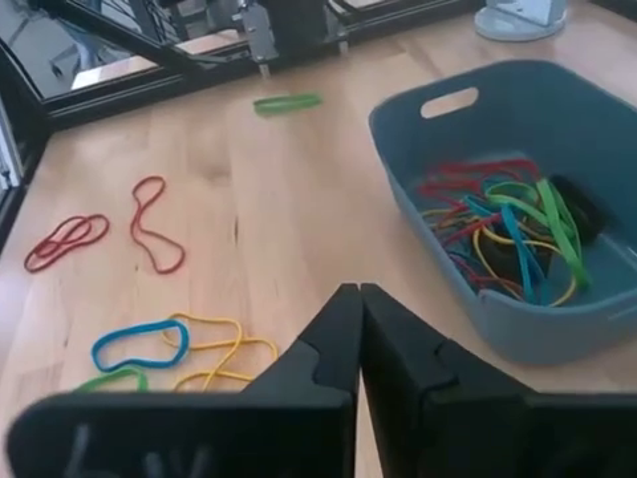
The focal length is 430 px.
Which object lies further away from the lens, the spot at (493, 307) or the spot at (305, 37)?
[A] the spot at (493, 307)
[B] the spot at (305, 37)
[B]
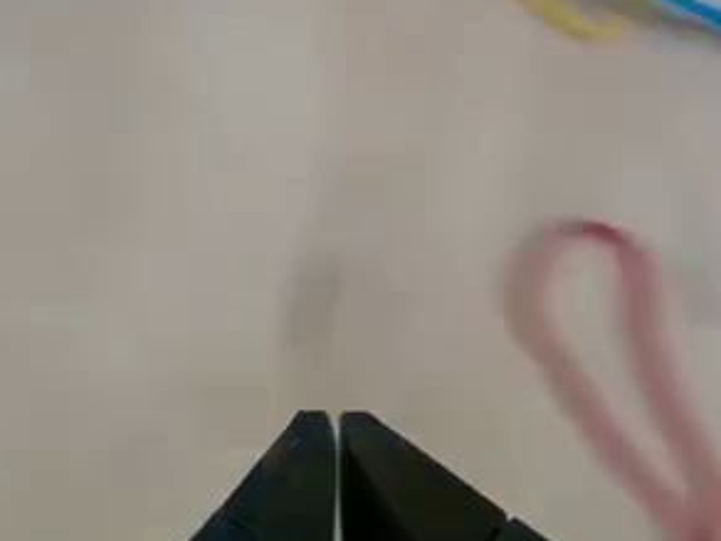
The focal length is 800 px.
Which object lies further away from the lens, the spot at (267, 505) or the spot at (243, 62)?
[A] the spot at (267, 505)
[B] the spot at (243, 62)
[B]
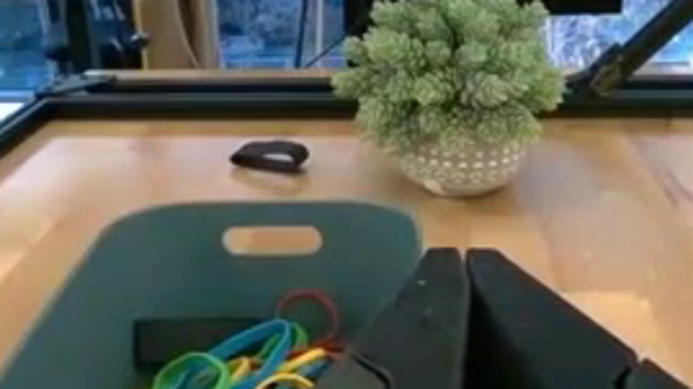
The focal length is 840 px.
Which object lies further away from the lens, the spot at (642, 300) or the spot at (382, 235)?
[A] the spot at (642, 300)
[B] the spot at (382, 235)
[A]
